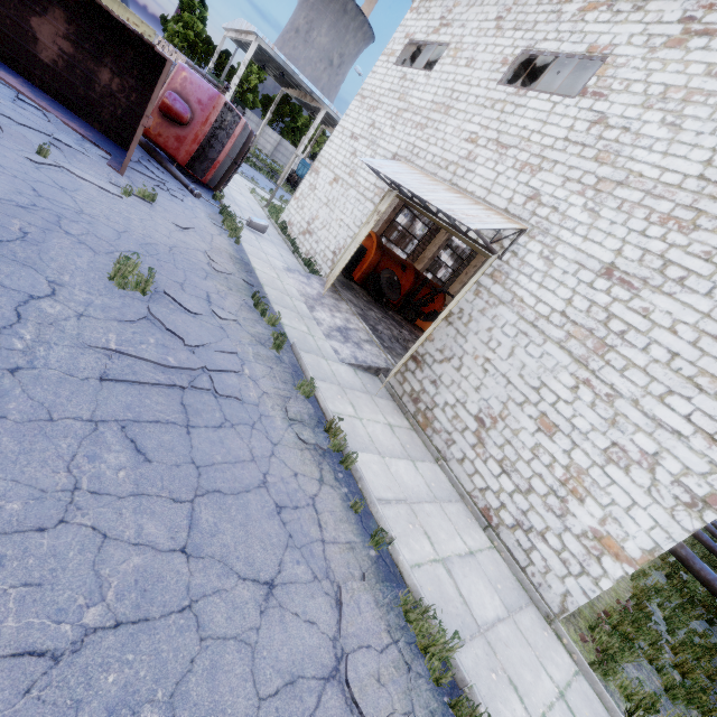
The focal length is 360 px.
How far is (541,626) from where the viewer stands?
19.4 feet

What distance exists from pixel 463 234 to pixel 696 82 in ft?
17.0

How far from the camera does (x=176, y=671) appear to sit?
2.62 metres

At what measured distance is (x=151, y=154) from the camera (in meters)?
13.0

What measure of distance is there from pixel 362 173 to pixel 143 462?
13854 millimetres

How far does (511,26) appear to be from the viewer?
10.9 meters

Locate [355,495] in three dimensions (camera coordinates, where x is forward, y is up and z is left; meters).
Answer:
(5.50, -2.10, 0.04)

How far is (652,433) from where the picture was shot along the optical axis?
6191 mm

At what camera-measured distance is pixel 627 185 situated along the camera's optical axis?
7500mm

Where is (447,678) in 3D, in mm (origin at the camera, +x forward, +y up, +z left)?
(3789, -3381, -941)

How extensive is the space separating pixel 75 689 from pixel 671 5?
1424cm

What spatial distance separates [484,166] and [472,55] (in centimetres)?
475

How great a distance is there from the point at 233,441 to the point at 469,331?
655cm

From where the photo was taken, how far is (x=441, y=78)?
12.5 meters

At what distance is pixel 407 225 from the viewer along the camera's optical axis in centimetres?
4522

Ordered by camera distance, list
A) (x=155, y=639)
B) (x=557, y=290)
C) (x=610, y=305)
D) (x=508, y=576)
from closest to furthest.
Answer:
(x=155, y=639) < (x=508, y=576) < (x=610, y=305) < (x=557, y=290)

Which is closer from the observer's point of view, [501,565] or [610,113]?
[501,565]

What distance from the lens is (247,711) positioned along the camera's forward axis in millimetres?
2701

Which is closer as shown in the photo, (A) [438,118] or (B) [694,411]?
(B) [694,411]

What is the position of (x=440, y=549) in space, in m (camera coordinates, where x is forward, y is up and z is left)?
(5.81, -3.09, -1.33)

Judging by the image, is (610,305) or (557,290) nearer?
(610,305)

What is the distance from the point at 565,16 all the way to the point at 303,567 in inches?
563

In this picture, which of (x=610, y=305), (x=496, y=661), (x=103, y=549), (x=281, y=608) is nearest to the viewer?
(x=103, y=549)
